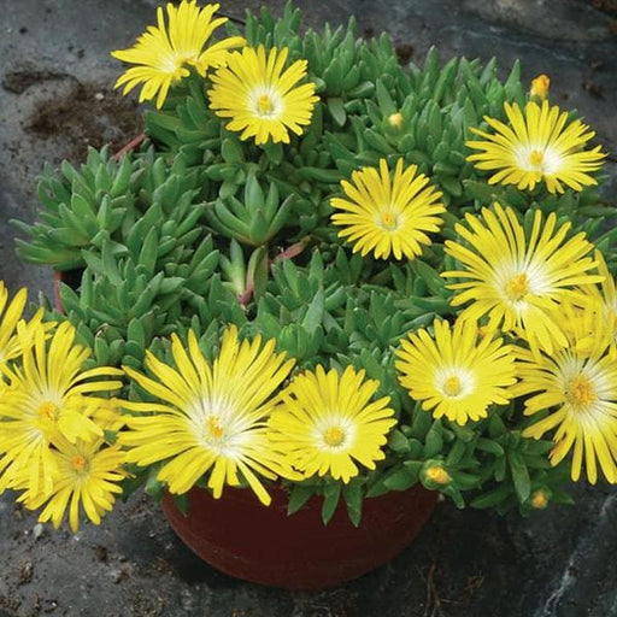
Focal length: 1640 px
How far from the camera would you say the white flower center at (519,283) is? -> approx. 28.8 inches
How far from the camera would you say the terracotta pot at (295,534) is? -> approx. 31.4 inches
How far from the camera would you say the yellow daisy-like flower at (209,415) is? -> approx. 27.7 inches
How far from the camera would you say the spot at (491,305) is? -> approx. 28.6 inches
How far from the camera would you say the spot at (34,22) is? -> approx. 46.3 inches
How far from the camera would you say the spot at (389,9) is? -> approx. 46.5 inches
